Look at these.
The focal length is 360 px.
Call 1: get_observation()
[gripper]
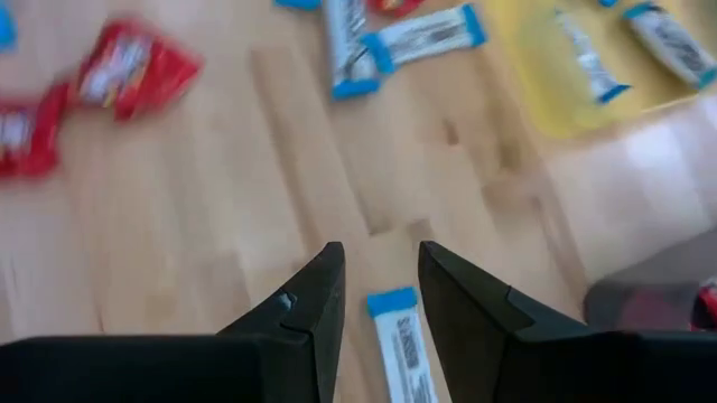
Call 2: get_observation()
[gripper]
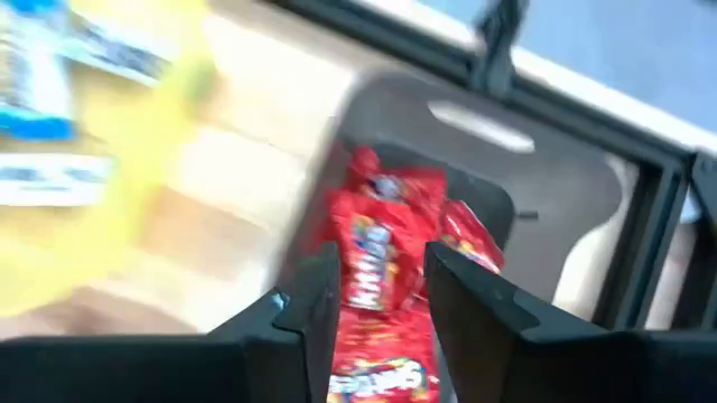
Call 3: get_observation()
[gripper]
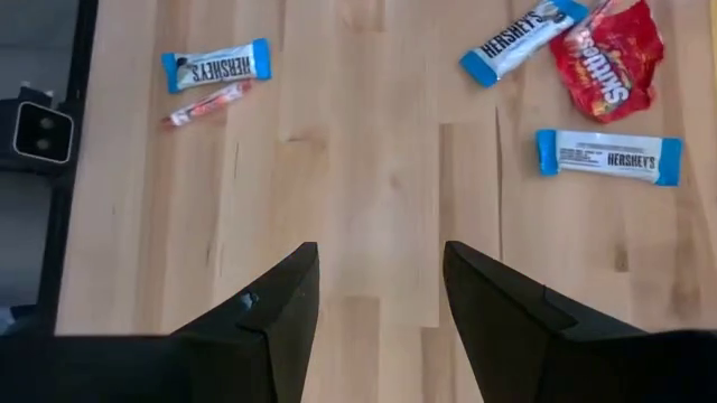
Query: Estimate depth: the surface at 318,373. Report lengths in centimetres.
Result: about 27 centimeters
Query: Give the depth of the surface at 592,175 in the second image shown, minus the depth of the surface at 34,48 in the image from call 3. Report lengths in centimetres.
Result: -9 centimeters
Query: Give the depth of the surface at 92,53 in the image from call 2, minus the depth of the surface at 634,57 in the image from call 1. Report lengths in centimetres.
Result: -8 centimeters
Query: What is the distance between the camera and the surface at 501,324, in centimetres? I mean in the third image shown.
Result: about 7 centimeters
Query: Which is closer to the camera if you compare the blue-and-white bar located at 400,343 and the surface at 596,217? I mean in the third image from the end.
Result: the blue-and-white bar located at 400,343
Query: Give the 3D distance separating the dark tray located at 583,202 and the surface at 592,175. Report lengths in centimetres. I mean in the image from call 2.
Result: about 2 centimeters
